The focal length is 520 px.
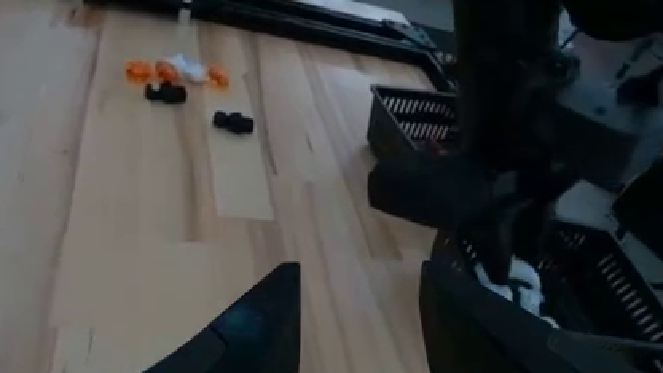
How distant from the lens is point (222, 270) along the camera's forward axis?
0.322 m

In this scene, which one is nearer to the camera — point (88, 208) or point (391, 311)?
point (88, 208)

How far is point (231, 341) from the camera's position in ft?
0.225

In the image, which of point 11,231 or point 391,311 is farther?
point 391,311

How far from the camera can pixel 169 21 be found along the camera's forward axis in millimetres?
543

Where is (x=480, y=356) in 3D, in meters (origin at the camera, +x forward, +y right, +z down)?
(0.076, 0.022, 0.025)

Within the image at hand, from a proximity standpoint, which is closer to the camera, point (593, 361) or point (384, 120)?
point (593, 361)

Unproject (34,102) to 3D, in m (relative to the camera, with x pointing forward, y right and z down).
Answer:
(0.374, -0.222, -0.062)

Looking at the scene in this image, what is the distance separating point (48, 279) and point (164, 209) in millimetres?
88

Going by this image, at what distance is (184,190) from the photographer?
0.362m

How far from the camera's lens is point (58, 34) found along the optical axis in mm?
452

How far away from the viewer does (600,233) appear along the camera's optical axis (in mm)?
421

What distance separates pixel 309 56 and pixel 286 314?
54.6cm

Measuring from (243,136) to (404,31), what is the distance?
36.7 centimetres

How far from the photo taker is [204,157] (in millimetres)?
397

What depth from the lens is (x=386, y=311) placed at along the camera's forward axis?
0.344 meters

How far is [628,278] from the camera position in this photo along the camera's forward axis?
1.297 ft

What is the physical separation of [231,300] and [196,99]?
0.697 ft

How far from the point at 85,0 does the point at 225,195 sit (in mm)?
298

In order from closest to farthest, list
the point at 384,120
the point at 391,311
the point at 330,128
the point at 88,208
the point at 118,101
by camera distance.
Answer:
the point at 88,208
the point at 391,311
the point at 118,101
the point at 384,120
the point at 330,128

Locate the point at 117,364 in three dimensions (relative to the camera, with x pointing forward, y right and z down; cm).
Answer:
(25.3, -10.8, 8.9)

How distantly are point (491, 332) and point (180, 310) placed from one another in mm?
246

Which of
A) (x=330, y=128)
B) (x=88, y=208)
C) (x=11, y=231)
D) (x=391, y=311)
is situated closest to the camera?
(x=11, y=231)
